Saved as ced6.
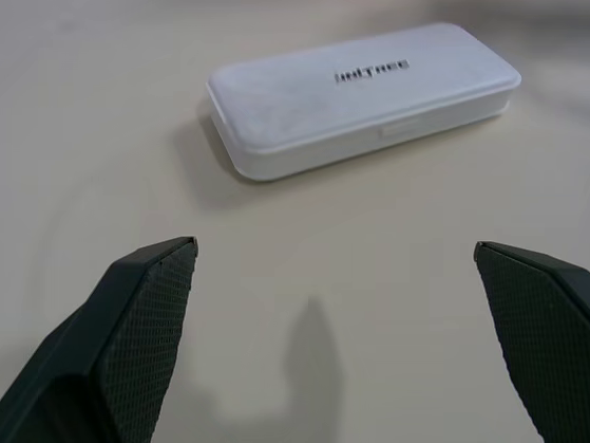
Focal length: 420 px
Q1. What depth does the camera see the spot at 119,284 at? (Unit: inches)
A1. 2.8

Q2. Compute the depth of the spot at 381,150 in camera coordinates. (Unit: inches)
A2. 9.4

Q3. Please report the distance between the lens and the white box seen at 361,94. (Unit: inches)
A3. 8.7

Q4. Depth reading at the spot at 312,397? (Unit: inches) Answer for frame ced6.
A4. 6.2

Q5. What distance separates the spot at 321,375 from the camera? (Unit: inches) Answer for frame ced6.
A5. 6.4

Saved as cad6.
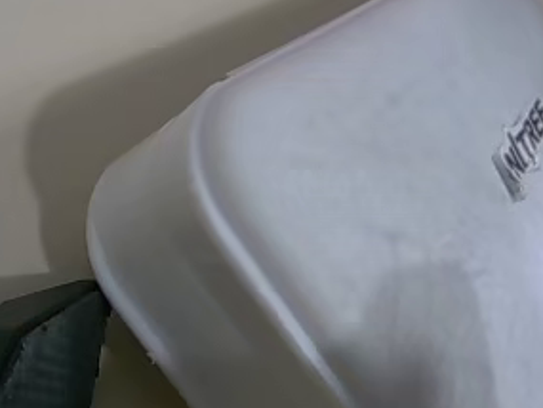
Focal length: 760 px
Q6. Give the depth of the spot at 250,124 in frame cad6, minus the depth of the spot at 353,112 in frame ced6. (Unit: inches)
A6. -4.8

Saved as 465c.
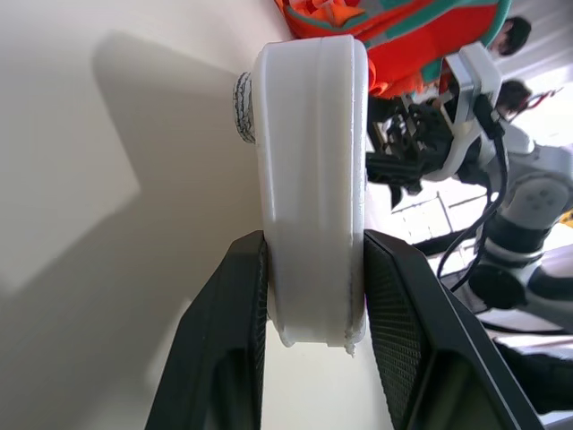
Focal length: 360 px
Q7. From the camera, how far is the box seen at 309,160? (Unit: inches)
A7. 3.1

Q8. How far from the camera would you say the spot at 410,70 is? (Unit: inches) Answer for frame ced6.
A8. 9.3

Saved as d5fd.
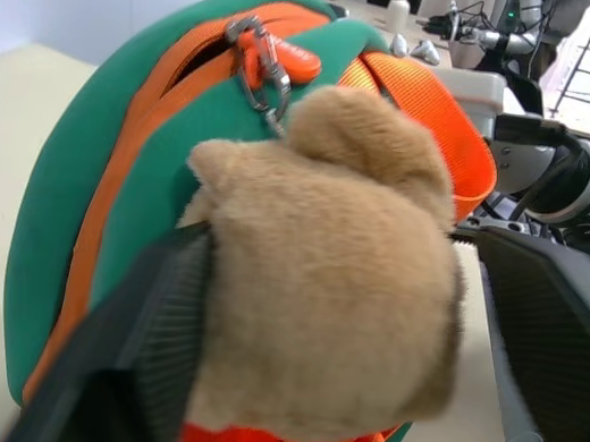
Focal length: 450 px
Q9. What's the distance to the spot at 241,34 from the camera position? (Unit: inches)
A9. 5.0

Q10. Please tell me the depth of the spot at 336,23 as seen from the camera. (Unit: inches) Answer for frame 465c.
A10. 13.5

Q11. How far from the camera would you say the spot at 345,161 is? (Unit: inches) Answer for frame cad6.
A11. 4.0

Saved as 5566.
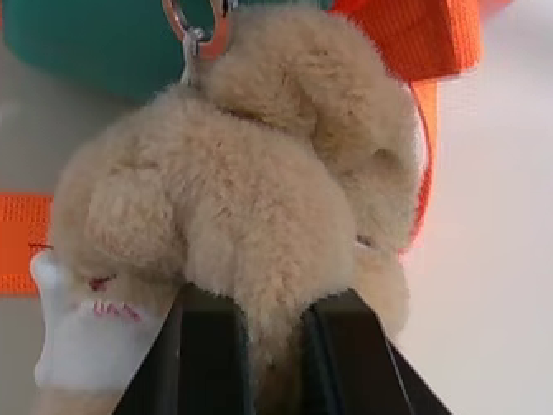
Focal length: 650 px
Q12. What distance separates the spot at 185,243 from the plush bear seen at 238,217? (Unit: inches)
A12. 0.4

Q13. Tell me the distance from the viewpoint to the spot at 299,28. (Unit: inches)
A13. 3.8

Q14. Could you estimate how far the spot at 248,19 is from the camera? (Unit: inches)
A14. 3.8

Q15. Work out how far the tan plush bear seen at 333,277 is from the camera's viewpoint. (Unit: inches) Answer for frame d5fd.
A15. 3.2

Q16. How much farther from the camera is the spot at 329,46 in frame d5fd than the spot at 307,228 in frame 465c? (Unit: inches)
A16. 2.3

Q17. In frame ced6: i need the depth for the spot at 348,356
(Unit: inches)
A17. 6.6

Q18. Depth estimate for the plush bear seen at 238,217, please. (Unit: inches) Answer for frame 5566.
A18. 3.4

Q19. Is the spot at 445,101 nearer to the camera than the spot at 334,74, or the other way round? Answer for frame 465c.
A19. spot at 334,74

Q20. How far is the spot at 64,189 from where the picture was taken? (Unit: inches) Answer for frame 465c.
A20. 3.1

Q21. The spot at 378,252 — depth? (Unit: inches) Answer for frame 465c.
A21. 3.0

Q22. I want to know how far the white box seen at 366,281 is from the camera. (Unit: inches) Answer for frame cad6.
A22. 3.6

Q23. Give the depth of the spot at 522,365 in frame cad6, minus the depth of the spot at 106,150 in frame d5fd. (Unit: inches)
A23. -1.1

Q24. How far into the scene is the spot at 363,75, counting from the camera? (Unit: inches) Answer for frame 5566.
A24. 3.9

